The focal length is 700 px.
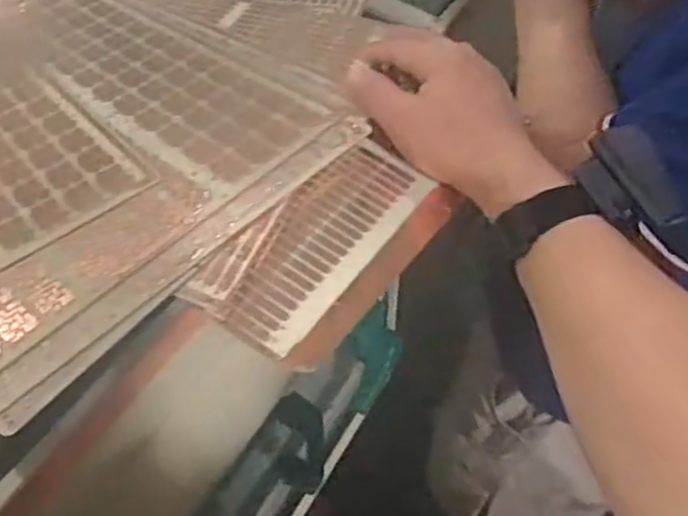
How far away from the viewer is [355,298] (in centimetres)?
42.0

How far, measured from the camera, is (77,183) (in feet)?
1.389

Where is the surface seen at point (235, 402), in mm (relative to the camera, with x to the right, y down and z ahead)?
(-91, 116, 578)

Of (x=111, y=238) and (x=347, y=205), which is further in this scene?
(x=347, y=205)

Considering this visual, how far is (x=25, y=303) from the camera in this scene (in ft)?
1.186

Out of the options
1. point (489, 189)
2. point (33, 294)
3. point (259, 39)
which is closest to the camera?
point (33, 294)

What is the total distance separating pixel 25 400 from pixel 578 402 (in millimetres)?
274

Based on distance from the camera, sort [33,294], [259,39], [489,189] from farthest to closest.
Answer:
[259,39] > [489,189] > [33,294]

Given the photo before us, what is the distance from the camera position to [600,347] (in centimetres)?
38.5

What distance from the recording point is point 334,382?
0.854 m

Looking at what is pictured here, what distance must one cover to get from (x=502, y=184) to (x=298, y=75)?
6.72 inches

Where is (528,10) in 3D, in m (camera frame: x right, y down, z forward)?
(0.167, -0.236, 0.699)

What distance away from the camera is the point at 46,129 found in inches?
17.87

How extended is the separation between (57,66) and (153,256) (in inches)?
8.52

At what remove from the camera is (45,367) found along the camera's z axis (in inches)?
13.60

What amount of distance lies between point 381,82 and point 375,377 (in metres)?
0.450

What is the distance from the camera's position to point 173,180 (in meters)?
0.431

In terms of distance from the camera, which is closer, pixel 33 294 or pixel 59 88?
pixel 33 294

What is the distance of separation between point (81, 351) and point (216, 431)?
0.239 metres

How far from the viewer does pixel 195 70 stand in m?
0.514

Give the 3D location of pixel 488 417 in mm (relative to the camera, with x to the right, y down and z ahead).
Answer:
(150, 175, 880)

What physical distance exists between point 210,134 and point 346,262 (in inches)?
5.22

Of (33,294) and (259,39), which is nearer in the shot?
(33,294)
